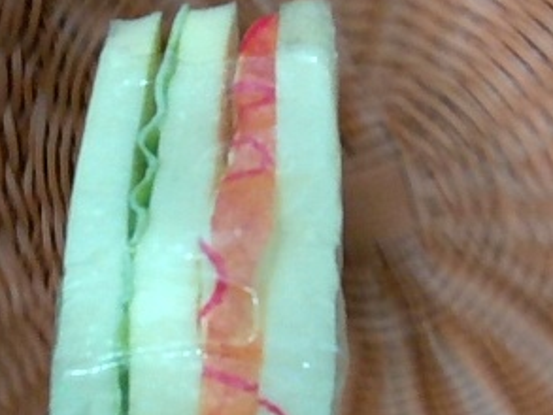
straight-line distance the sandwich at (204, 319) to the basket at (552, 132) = 12.4 centimeters
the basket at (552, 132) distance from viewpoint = 20.3 centimeters
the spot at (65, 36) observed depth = 21.7 centimeters
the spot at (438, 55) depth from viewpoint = 20.1 centimeters
